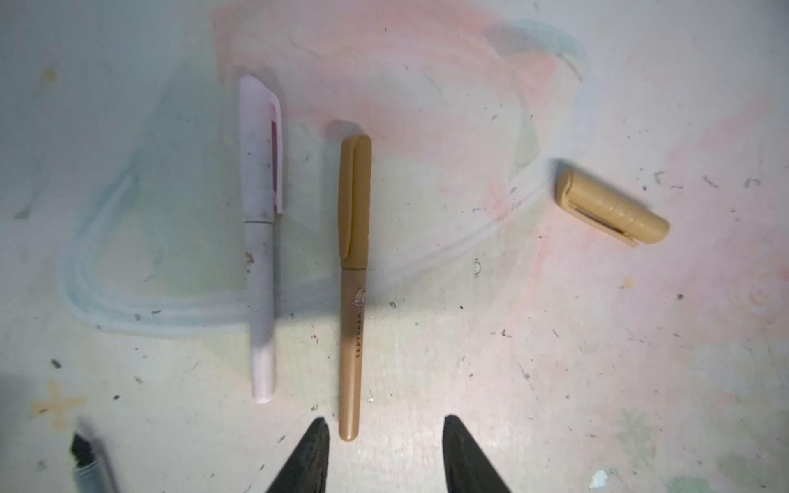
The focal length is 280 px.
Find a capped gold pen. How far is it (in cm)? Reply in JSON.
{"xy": [354, 277], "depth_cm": 13.3}
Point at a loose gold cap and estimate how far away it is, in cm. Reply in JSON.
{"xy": [612, 207], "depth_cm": 13.4}
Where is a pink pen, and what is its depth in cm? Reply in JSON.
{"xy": [261, 239], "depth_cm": 12.5}
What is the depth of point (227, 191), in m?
0.132
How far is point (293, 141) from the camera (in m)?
0.133
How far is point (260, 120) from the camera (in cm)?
12.3
